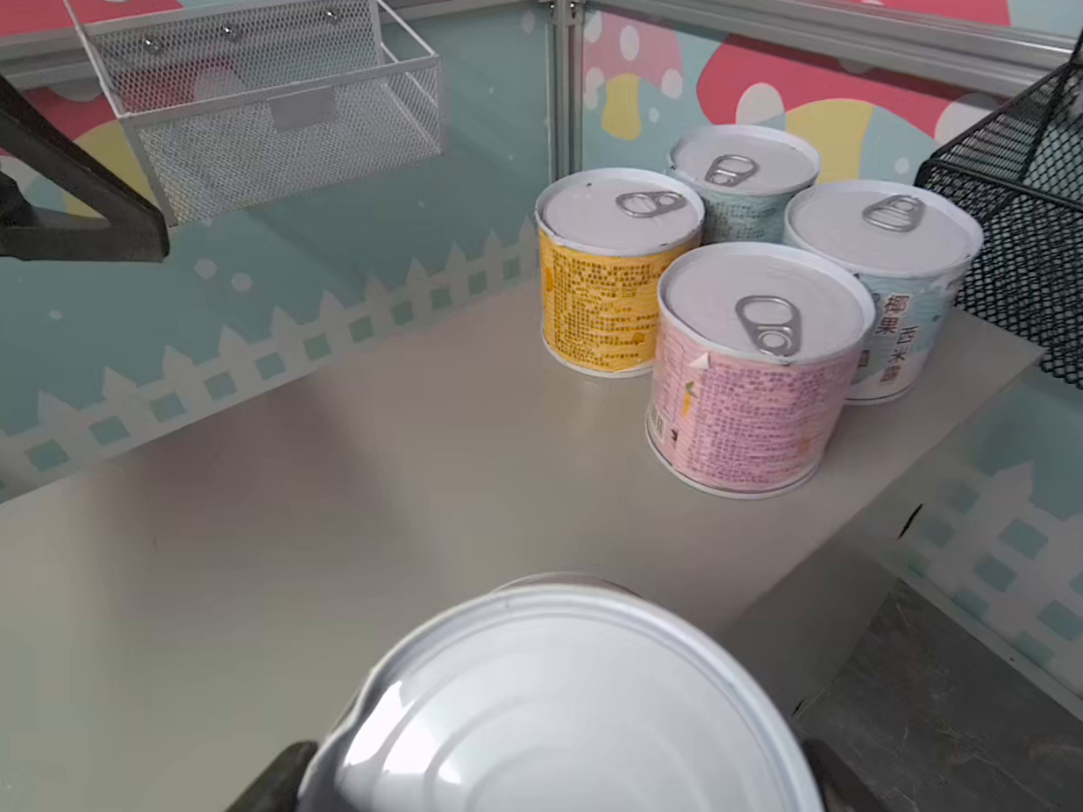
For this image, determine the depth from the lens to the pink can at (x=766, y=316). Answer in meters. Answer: 0.207 meters.
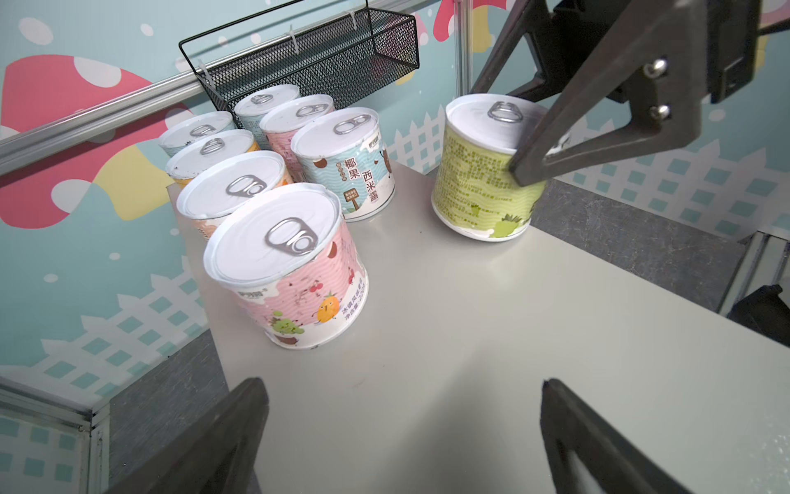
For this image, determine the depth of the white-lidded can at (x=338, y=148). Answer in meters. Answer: 0.204 meters.
